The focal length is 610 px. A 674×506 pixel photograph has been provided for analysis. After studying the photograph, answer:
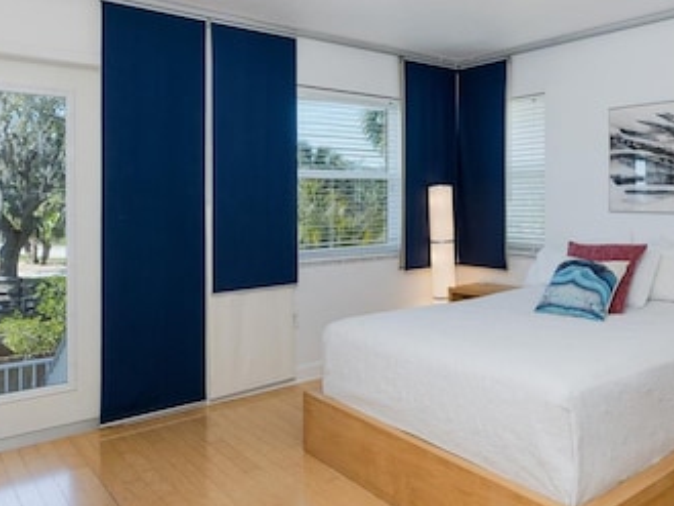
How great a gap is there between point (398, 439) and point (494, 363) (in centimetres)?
59

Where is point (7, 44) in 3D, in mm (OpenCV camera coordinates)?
(-1688, -1105, 3389)

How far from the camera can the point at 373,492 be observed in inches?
109

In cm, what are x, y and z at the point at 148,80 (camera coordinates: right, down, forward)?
(-110, -104, 376)

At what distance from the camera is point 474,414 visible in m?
2.25

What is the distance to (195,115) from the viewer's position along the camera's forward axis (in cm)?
392

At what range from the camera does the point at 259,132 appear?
13.6 ft

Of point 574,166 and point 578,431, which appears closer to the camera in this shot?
point 578,431

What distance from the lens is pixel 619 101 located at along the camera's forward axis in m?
3.83

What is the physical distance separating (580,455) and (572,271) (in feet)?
4.50

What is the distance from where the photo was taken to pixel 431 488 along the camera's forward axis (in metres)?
2.42

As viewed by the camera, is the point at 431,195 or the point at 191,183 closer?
the point at 191,183

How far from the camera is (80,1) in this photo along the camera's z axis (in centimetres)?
356

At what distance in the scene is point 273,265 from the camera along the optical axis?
4.31 metres

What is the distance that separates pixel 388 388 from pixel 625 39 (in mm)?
2870

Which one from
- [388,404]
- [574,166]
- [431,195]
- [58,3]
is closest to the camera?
[388,404]

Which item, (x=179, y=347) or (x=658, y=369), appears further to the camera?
(x=179, y=347)

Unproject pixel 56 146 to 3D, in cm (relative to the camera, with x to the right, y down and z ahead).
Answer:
(-155, -62, 366)

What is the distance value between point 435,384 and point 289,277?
2.11 metres

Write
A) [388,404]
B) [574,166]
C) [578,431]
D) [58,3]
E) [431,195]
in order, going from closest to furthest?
[578,431] → [388,404] → [58,3] → [574,166] → [431,195]

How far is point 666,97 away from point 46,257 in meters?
3.83

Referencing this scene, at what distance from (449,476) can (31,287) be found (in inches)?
100

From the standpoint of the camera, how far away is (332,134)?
4.62 meters
